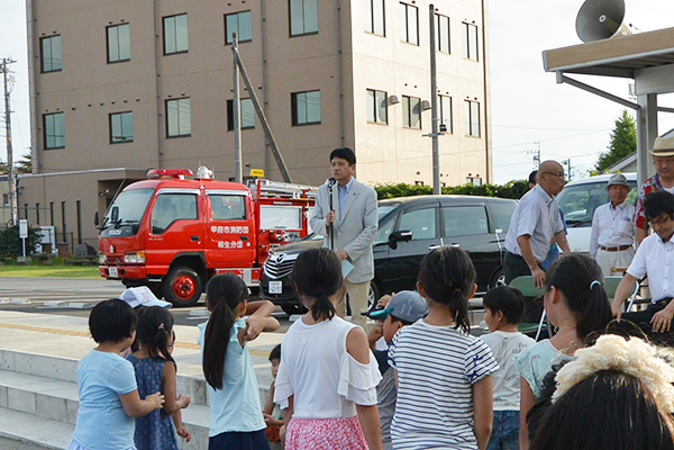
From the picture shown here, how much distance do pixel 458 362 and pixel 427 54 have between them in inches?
1271

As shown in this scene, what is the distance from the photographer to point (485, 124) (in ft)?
123

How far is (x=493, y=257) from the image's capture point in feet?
40.7

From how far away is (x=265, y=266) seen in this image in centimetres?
1238

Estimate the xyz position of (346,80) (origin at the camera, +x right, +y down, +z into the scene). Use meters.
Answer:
(0.37, -5.54, 30.62)

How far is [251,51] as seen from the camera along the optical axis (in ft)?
108

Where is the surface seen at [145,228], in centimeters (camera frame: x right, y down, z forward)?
(-375, 8, 1560)

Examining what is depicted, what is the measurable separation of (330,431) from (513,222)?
380 centimetres

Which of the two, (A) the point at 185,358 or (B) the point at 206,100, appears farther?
(B) the point at 206,100

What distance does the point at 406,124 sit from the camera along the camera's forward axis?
33312 mm

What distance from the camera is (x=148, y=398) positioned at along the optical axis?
4.33m

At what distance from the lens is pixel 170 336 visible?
15.1ft

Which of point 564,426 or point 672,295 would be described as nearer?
point 564,426

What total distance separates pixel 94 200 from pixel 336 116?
42.0 feet

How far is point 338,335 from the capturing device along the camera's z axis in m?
3.45

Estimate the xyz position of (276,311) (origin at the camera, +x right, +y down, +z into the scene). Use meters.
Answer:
(-1.07, 1.52, 14.14)

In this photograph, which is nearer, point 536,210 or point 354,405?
point 354,405

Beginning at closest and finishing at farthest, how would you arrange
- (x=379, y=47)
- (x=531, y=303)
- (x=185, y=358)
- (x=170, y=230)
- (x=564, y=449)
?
1. (x=564, y=449)
2. (x=531, y=303)
3. (x=185, y=358)
4. (x=170, y=230)
5. (x=379, y=47)

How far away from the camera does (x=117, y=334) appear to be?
4145 millimetres

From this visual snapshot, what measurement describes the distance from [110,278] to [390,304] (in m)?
13.2

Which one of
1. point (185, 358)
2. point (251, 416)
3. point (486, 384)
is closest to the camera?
point (486, 384)

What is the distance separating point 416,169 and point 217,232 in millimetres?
18734

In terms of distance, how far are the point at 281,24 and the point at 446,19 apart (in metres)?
7.79
